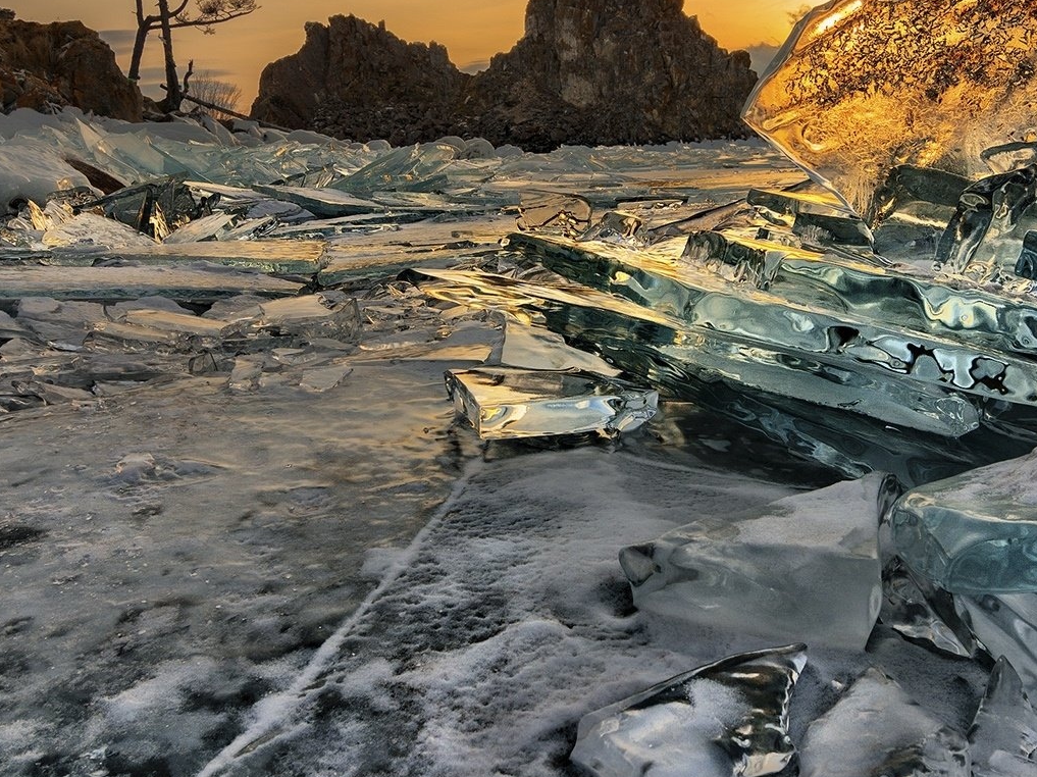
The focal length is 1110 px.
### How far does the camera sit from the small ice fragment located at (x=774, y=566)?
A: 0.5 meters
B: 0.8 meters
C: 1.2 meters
C

